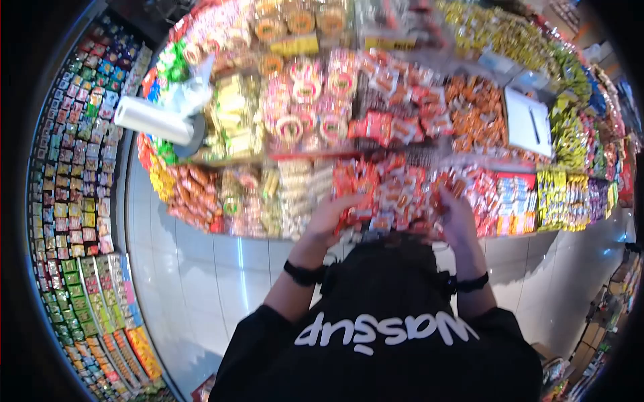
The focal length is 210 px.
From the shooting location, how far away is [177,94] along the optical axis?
0.481 meters

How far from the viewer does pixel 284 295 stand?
35.0 cm

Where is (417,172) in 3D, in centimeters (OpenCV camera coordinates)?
(25.4, -8.3, 60.1)

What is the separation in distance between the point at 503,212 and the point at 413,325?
2.527 ft

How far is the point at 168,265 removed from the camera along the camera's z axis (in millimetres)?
1650

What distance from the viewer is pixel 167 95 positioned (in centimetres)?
47.7

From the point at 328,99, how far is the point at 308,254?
41.8 cm

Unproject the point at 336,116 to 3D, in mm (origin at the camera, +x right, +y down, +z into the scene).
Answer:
(2, -229, 537)

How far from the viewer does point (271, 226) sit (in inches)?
30.74

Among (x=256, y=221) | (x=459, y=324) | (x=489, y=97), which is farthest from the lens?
(x=256, y=221)

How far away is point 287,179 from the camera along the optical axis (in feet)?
2.265

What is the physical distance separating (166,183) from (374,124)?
0.986m

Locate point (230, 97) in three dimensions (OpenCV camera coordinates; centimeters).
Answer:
(-32.9, -32.2, 52.9)

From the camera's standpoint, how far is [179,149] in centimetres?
57.6

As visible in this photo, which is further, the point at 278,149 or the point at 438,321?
the point at 278,149

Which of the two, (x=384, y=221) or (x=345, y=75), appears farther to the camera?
(x=384, y=221)

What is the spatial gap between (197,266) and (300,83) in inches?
75.39

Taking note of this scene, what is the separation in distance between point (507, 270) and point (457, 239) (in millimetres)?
1772

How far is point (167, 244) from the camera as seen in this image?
1.682 metres

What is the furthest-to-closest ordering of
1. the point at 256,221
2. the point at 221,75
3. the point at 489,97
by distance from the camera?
1. the point at 256,221
2. the point at 221,75
3. the point at 489,97

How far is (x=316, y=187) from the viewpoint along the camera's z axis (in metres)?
0.636

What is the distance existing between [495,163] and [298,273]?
80.4 cm

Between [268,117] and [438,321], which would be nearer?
[438,321]
